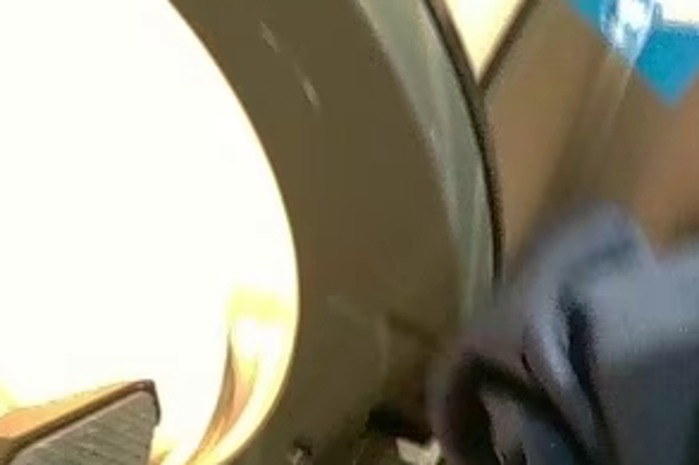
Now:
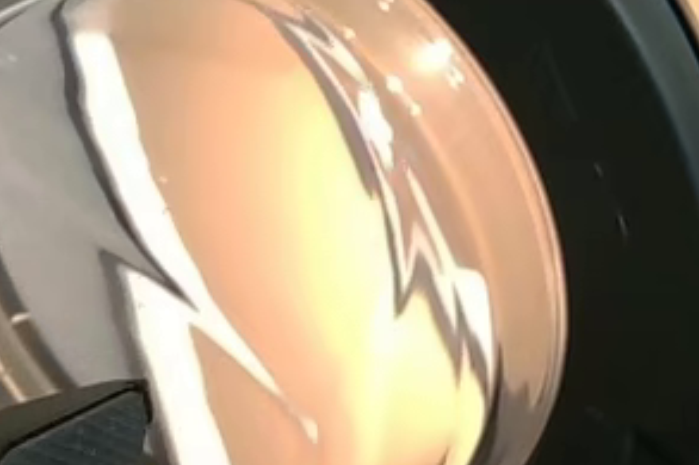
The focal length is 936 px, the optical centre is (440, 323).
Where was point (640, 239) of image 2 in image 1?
[335, 108]
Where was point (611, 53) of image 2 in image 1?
out of view
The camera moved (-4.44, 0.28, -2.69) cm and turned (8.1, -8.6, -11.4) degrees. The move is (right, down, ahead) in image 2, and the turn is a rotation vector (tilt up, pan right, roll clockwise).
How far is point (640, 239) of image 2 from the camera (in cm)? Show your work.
Match in image 1: (335, 108)
Lens distortion: small
Without the rotation = (335, 108) rotated by (-8.1, 8.6, 11.4) degrees = (506, 241)
Parallax in x = 506 − 640 = -134 px
Pixels from centre = 506 − 440 = 66 px
Depth = (focal length × move right − pixels from centre × move ahead) / parallax = (936 × (-4.44) − 66 × (-2.69)) / (-134) = (-4155.84 − (-177.54)) / (-134) = -3978.3 / (-134) = 29.7 cm
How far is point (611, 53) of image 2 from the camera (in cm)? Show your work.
Match in image 1: out of view, so can't triangulate
Depth by eye ≈ 27.3 cm
